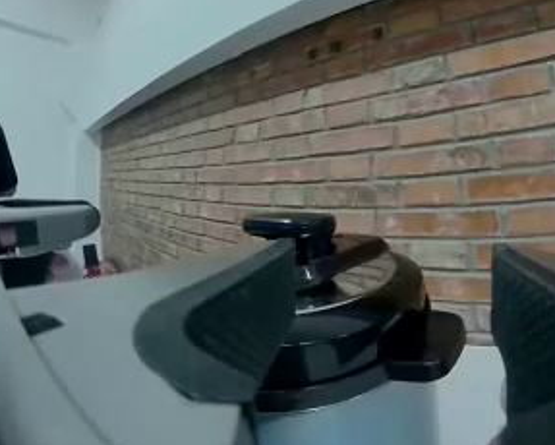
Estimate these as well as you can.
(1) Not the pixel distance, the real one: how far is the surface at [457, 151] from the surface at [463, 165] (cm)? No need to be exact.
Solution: approx. 3 centimeters
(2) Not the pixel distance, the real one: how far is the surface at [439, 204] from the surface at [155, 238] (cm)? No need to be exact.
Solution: approx. 133 centimeters
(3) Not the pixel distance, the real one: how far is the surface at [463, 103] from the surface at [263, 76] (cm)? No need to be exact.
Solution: approx. 59 centimeters
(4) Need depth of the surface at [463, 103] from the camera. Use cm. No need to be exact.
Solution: approx. 41 centimeters
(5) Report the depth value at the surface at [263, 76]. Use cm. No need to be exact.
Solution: approx. 80 centimeters
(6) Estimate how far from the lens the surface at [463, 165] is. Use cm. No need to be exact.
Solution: approx. 43 centimeters
